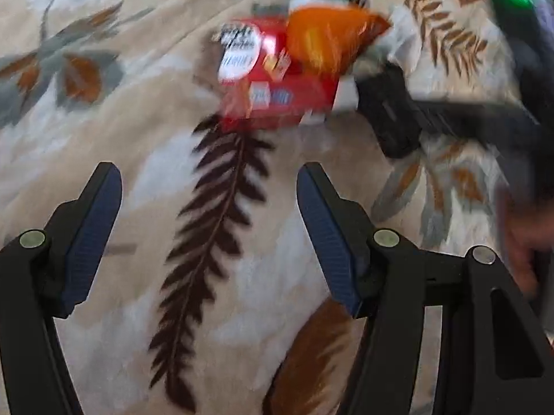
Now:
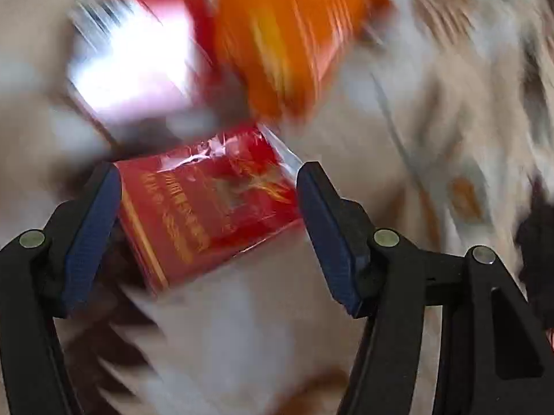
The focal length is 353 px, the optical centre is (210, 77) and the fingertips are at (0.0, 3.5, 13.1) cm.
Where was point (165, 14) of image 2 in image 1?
[271, 37]
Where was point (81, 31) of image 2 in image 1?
[225, 42]
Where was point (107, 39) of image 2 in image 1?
[243, 52]
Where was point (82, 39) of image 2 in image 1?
[226, 46]
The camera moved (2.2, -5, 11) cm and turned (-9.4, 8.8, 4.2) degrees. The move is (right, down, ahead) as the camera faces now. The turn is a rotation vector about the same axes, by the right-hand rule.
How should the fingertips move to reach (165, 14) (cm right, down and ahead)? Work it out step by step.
Match in image 1: (271, 37)
Lens distortion: too large to triangulate
Depth by eye ≈ 15.4 cm
Right of the camera = (x - centre x) · depth / focal length = (165 - 210) · 15.4 / 353 = -2.0 cm
Down from the camera = (y - centre y) · depth / focal length = (14 - 77) · 15.4 / 353 = -2.7 cm
From the fingertips = (right, down, depth) - fingertips = (-2.0, -2.7, 15.4) - (0.0, 3.5, 13.1) = (-2.0, -6.2, 2.3) cm
Would the fingertips close on that exact spot? no
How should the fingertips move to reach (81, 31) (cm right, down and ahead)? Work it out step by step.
Match in image 1: (225, 42)
Lens distortion: too large to triangulate
Depth by eye ≈ 14.2 cm
Right of the camera ≈ -5.5 cm
Down from the camera ≈ -2.0 cm
From the fingertips = (right, down, depth) - fingertips = (-5.5, -2.0, 14.2) - (0.0, 3.5, 13.1) = (-5.5, -5.5, 1.1) cm
Would the fingertips close on that exact spot? no
